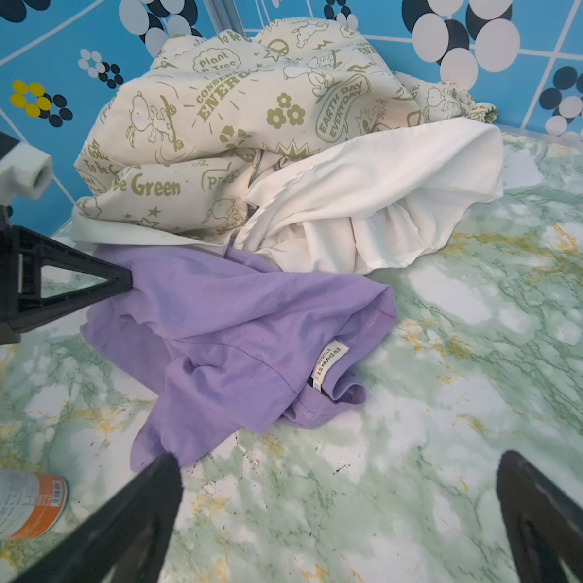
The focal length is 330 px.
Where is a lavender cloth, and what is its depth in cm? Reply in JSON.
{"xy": [218, 331], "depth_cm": 28.8}
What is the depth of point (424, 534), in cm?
22.6
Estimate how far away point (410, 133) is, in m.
0.315
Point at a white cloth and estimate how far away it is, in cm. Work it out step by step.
Position in the image: (367, 205)
Edges: (243, 226), (500, 178)
Size in the image = sqrt((500 - 243)^2 + (226 - 178)^2) = 261 px
Real size: about 26.1 cm
Distance from the camera = focal length * real size / size in the image = 330 * 26.1 / 261 = 33.0 cm
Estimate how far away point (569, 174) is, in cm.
36.8
